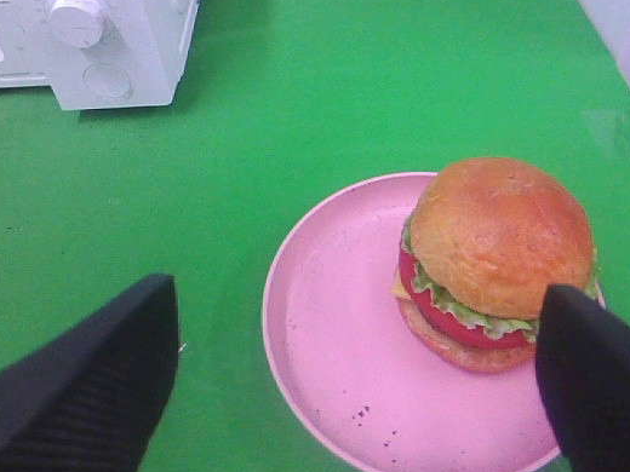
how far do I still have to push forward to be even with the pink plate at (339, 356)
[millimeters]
Roughly 194 millimetres ahead of the tips.
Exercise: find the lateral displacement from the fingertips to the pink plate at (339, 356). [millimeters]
10 millimetres to the left to line up with the pink plate at (339, 356).
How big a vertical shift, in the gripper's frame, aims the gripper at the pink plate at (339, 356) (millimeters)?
Just 162 millimetres down.
